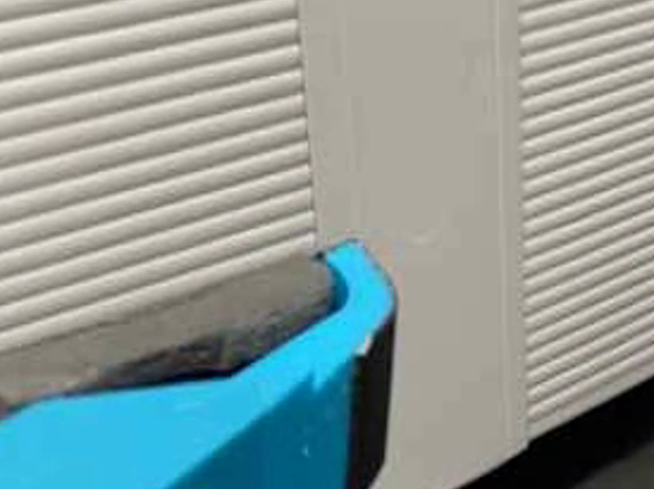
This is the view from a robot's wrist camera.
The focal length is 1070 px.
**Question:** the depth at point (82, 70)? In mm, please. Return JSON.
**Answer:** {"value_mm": 252}

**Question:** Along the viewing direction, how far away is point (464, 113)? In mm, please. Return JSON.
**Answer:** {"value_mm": 320}

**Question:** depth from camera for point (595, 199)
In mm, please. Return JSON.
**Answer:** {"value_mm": 362}

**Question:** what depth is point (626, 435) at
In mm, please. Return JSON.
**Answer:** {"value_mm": 428}

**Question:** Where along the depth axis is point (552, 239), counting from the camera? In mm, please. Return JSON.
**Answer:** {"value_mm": 357}

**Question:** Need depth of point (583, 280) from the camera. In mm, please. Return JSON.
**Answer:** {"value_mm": 372}

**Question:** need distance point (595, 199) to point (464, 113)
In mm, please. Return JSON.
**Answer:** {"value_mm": 67}

